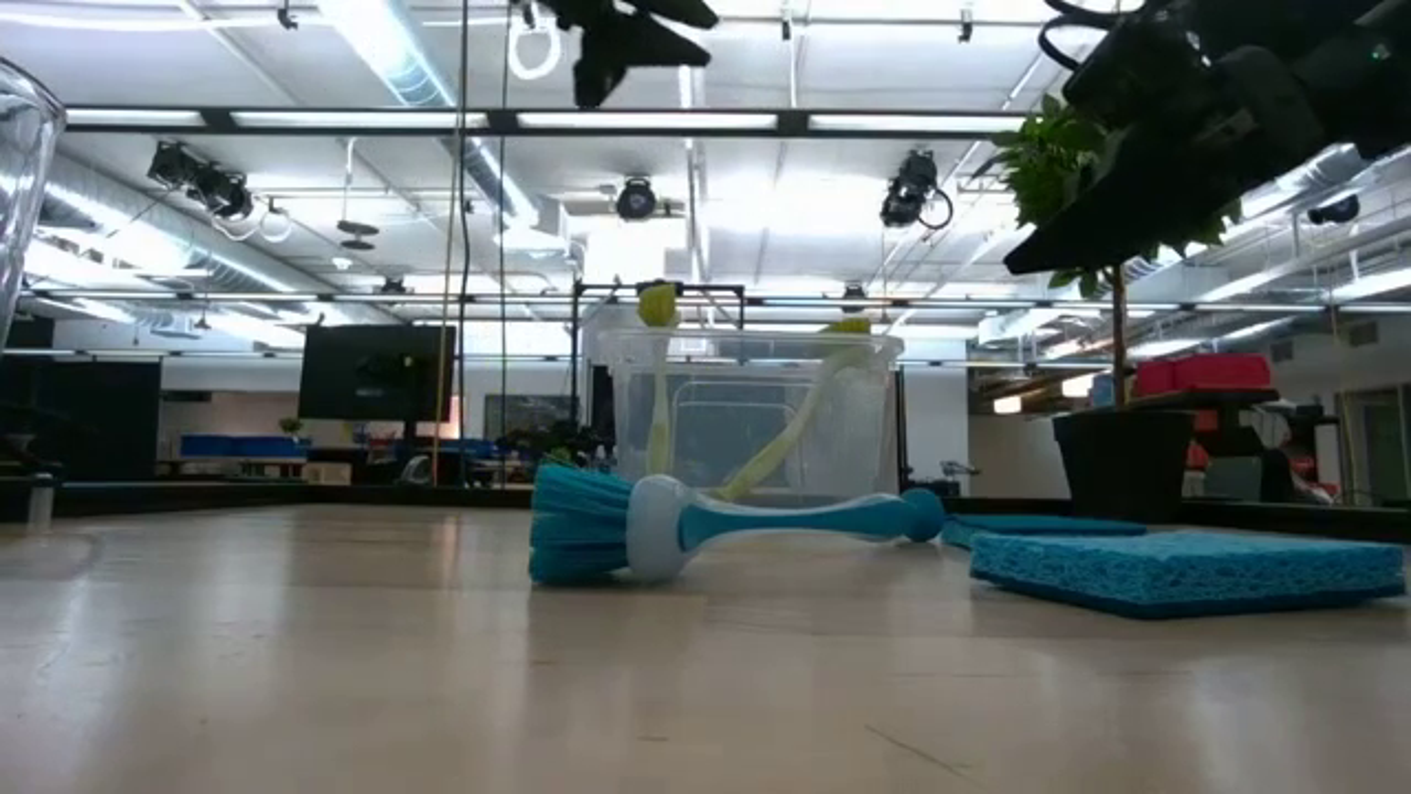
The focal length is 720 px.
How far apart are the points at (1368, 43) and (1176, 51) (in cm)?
10.5
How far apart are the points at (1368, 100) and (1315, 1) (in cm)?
6.2
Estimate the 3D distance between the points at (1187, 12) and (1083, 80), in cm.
5.6
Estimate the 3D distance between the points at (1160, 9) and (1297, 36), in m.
0.115
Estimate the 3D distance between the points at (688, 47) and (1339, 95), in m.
0.367
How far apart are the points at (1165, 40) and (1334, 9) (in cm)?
11.2
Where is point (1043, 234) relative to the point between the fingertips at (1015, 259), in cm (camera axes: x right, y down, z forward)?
0.9, -1.0, -1.4
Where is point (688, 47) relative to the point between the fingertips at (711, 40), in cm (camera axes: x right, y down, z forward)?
-1.5, -0.3, 1.4
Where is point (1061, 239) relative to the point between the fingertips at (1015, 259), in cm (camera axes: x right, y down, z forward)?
1.7, -0.7, -1.6
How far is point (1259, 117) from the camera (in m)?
0.294
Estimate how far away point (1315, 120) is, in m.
0.293
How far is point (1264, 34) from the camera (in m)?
0.380
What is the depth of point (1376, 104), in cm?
36.6
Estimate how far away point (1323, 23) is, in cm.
38.1
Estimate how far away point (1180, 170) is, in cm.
34.5
